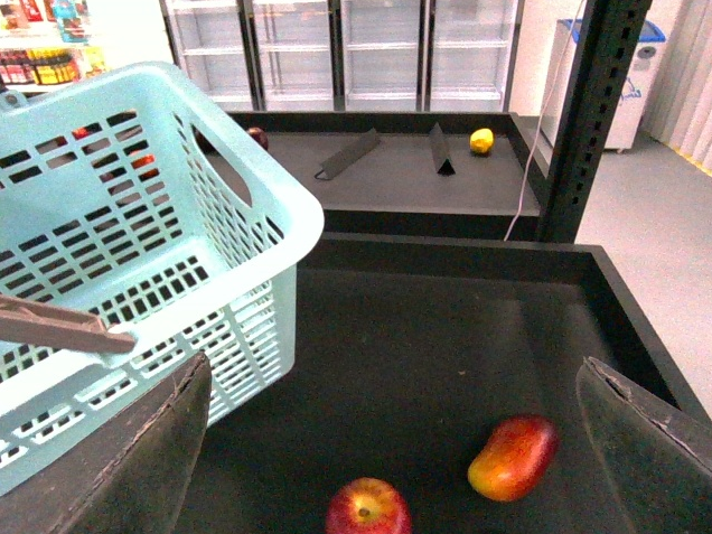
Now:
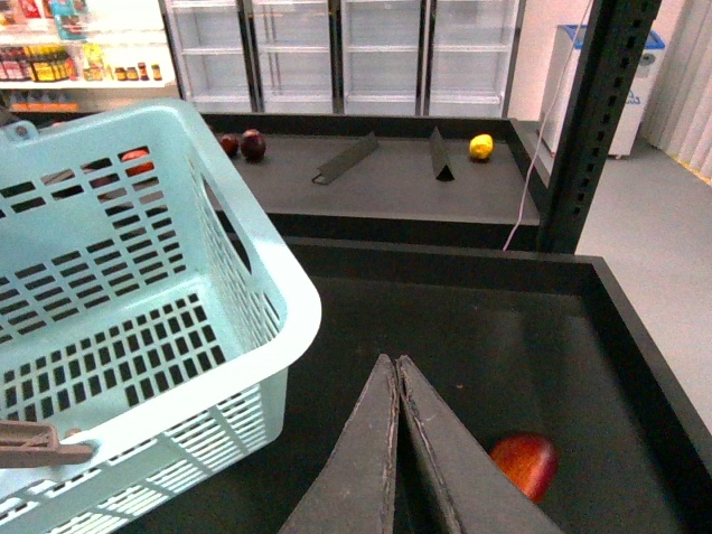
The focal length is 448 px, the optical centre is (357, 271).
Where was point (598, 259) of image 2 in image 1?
[597, 247]
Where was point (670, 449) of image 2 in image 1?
hidden
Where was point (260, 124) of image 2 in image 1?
[262, 123]
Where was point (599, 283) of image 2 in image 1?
[598, 271]
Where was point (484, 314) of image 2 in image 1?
[485, 303]
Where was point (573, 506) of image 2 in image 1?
[573, 484]
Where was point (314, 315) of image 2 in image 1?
moved
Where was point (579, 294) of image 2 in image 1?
[578, 283]
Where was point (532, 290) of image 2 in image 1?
[532, 279]
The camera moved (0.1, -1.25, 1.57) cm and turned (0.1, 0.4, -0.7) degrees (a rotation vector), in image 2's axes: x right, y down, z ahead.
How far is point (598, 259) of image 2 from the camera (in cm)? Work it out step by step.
Match in image 1: (597, 247)
Lens distortion: small
Without the rotation = (597, 247) rotated by (-0.1, -0.4, 0.7) degrees = (593, 251)
Parallax in y = 251 - 259 = -8 px, too small to triangulate
Depth ≈ 74.5 cm
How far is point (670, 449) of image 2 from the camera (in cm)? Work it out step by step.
Match in image 1: hidden, so can't triangulate
Depth ≈ 49.6 cm
